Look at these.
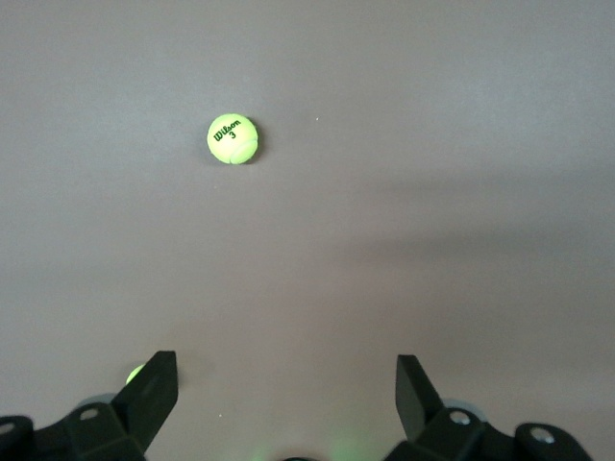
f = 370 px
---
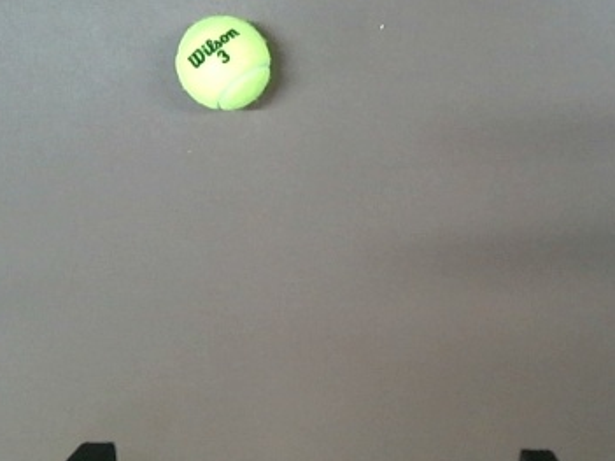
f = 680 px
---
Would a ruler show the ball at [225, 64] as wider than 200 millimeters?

no

